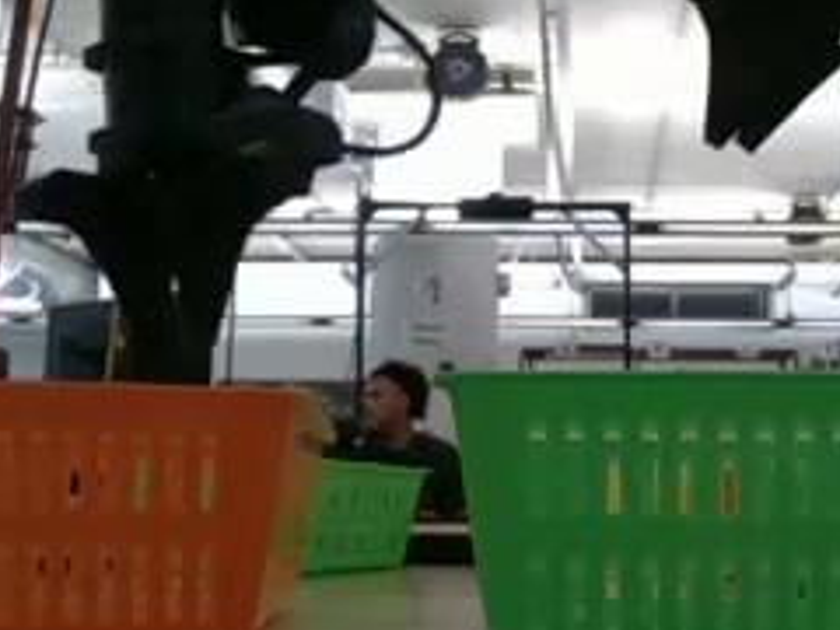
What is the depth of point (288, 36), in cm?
58.2
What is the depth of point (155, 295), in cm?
56.2
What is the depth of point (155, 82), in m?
0.529
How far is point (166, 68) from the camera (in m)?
0.531
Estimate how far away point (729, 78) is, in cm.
58.0
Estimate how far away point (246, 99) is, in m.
0.484
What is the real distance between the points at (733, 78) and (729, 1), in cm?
4.0
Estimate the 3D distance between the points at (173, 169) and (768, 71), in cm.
29.4
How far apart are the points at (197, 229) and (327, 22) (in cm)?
14.0
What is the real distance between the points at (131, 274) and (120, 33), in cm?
11.3
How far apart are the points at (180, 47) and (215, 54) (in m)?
0.019
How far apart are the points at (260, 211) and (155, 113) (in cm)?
6.3
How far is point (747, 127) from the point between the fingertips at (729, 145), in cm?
1.7
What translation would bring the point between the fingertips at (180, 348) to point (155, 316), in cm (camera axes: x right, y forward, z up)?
-1.6, 1.1, 1.6
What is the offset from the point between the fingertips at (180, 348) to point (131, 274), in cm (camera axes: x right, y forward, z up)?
-2.5, 0.5, 3.6
